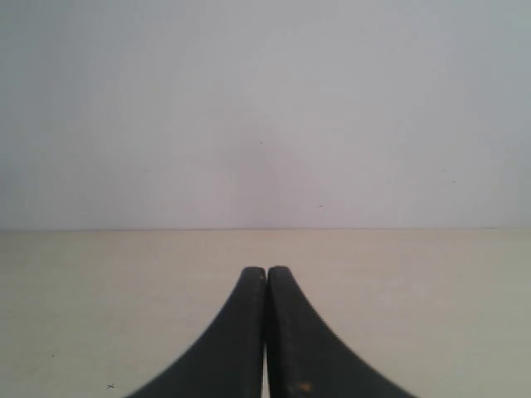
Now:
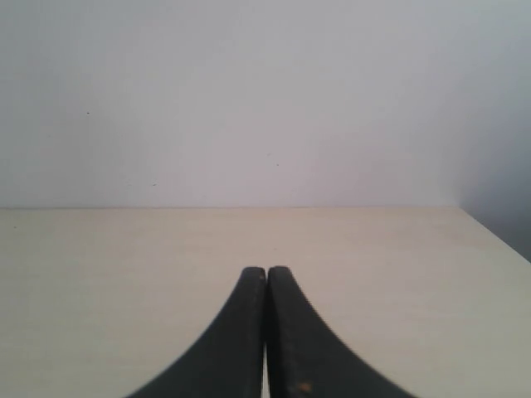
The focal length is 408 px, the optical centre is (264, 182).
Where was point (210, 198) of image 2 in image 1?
[381, 219]
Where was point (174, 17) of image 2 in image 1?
[342, 45]
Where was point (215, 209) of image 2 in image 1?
[387, 231]
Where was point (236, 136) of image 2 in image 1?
[407, 154]
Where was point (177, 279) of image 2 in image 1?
[355, 302]
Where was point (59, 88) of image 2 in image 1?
[242, 123]
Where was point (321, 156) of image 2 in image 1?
[512, 170]
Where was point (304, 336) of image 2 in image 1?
on the gripper
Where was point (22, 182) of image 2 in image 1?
[214, 206]
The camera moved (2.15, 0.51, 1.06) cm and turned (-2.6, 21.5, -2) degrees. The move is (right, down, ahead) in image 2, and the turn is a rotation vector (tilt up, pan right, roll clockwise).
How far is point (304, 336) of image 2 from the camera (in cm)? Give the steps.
Match in image 1: it moves with the camera, so can't triangulate
Estimated depth ≈ 8.0 cm
